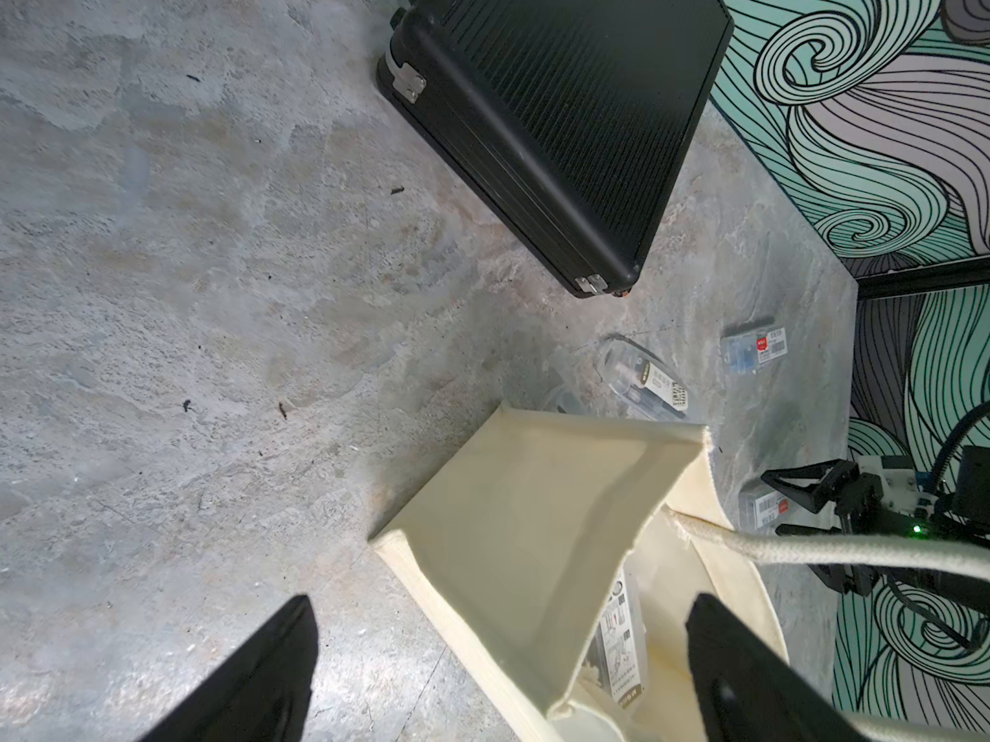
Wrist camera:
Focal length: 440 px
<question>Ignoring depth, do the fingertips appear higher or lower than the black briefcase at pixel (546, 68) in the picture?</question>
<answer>The fingertips are lower in the picture.</answer>
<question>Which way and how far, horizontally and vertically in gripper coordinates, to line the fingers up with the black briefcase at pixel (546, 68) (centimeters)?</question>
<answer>Move 2.8 centimeters to the right and 11.9 centimeters up.</answer>
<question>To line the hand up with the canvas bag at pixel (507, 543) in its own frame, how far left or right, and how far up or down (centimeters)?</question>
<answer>To center the canvas bag at pixel (507, 543) on the tool axis, the gripper moves 0.3 centimeters to the right and 7.4 centimeters down.</answer>
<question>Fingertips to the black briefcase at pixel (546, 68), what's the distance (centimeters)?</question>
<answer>The fingertips are 28.8 centimeters from the black briefcase.</answer>
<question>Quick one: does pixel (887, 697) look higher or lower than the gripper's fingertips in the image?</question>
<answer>In the image, pixel (887, 697) appears lower than the gripper's fingertips.</answer>
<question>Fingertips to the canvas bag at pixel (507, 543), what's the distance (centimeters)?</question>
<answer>The fingertips are 11.1 centimeters from the canvas bag.</answer>
